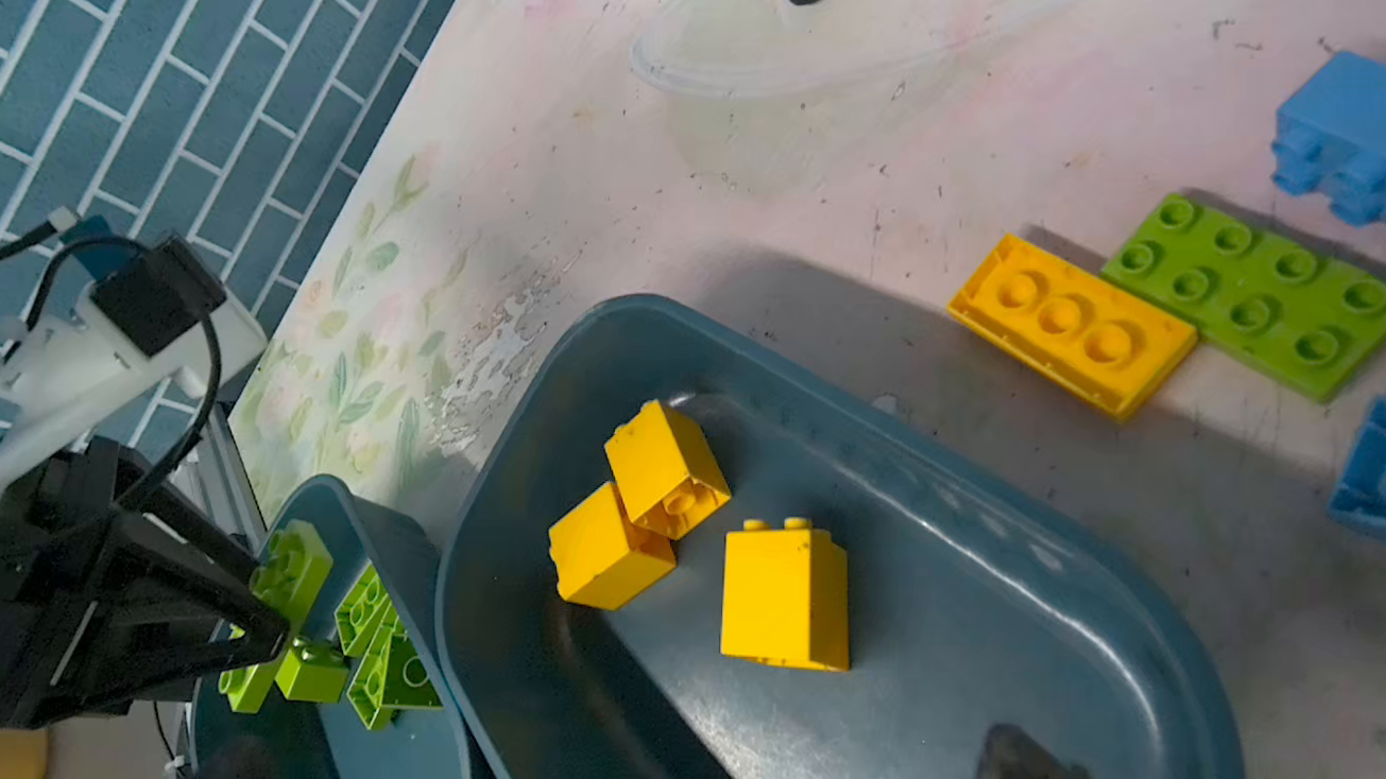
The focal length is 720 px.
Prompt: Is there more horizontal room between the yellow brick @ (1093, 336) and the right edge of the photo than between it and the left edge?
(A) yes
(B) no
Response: B

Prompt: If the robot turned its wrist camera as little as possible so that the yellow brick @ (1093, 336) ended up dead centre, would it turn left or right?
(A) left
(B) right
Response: B

